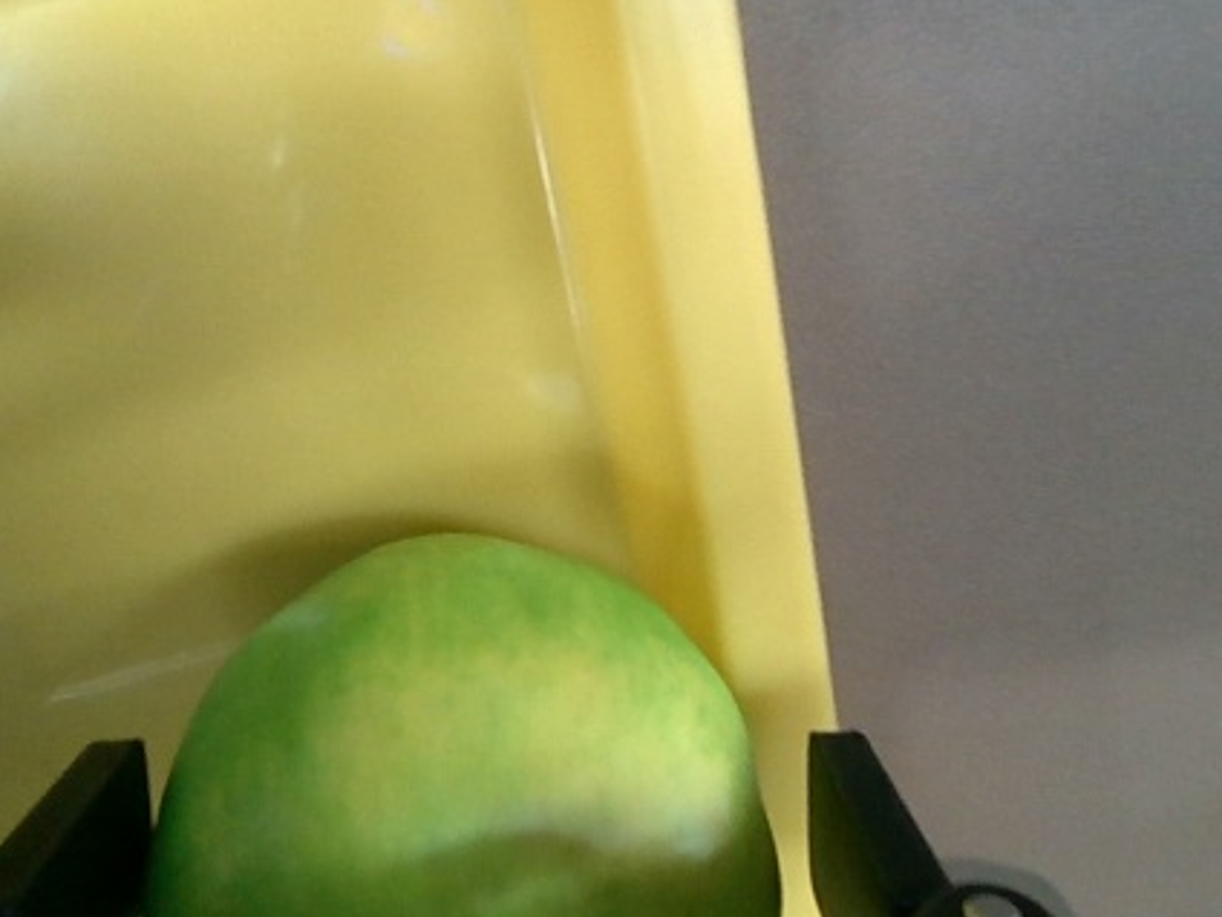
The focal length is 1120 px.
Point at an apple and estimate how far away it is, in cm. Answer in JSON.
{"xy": [462, 808], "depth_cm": 11.5}
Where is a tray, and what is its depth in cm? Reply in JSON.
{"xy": [191, 171], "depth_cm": 14.8}
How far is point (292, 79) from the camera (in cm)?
14.4
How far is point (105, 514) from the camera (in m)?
0.162
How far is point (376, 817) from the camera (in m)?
0.114
